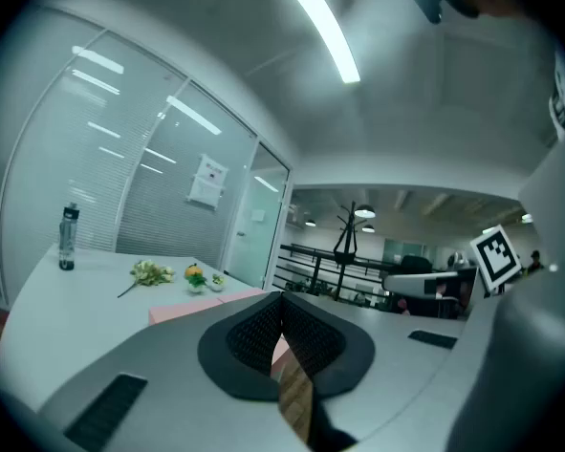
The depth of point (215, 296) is 59.1 cm.
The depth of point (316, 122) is 231.0 cm.
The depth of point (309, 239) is 490.0 cm.
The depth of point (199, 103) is 105.6 cm.
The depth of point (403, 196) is 315.6 cm.
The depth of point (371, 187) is 201.8 cm.
